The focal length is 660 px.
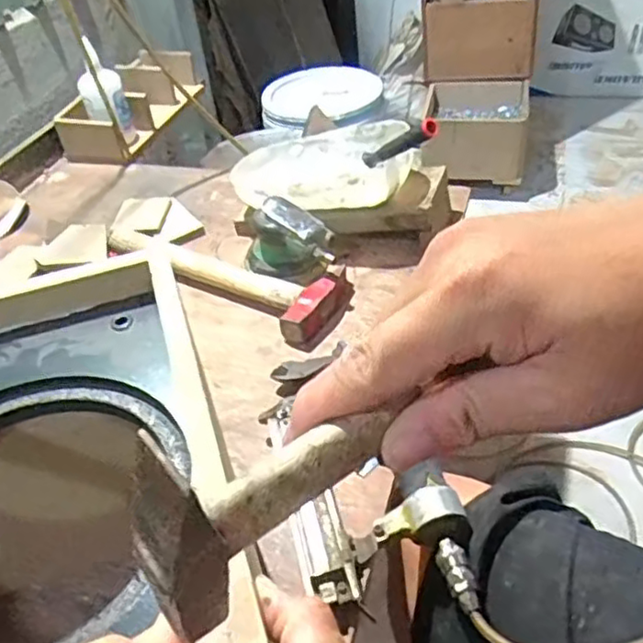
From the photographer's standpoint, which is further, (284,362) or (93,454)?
(284,362)

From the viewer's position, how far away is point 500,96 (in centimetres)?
183.2

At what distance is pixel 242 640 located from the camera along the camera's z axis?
9.36 inches

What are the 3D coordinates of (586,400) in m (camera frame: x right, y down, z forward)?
(0.082, 0.024, 0.205)

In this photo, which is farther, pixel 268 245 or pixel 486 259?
pixel 268 245

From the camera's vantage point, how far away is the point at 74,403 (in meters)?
0.38

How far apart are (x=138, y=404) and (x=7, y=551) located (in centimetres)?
27.4

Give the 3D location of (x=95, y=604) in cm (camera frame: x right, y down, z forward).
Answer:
(-19.1, 24.0, 56.2)

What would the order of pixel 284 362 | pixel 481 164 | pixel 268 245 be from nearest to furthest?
pixel 284 362 → pixel 268 245 → pixel 481 164

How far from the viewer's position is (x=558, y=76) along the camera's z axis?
214.0 centimetres

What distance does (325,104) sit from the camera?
1566mm

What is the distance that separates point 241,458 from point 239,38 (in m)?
1.27

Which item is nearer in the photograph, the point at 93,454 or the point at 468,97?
the point at 93,454

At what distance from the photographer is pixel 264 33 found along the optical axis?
162.6cm

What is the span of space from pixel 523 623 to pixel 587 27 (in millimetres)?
1993

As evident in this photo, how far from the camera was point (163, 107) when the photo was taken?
1.25 m

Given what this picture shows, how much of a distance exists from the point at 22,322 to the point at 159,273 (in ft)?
0.31

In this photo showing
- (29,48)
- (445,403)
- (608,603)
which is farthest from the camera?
(29,48)

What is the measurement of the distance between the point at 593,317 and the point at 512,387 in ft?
0.11

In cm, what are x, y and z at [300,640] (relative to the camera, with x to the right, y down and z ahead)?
(-0.8, 11.7, 24.3)

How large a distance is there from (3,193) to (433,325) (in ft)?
3.21

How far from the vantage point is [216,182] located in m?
1.04

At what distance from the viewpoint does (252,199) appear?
0.89 meters
